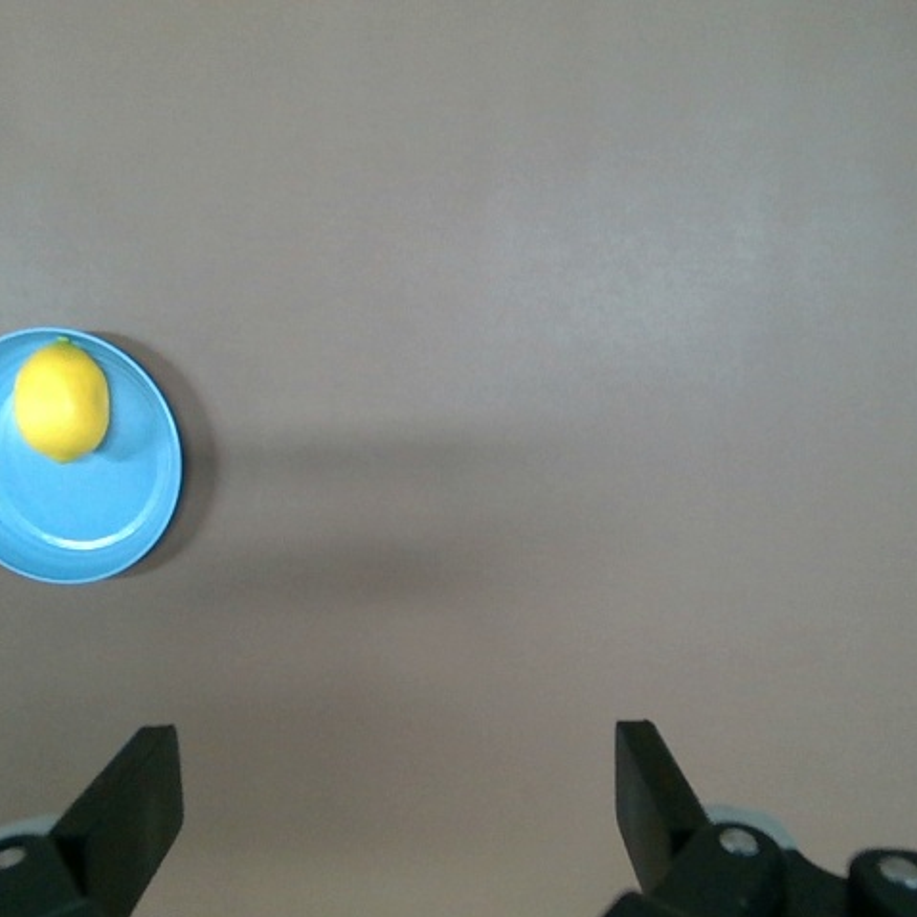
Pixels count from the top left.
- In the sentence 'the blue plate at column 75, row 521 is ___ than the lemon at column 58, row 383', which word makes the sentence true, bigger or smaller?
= bigger
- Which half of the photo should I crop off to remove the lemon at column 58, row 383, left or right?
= left
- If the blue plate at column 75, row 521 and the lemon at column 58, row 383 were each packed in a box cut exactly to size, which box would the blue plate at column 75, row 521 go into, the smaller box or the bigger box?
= the bigger box
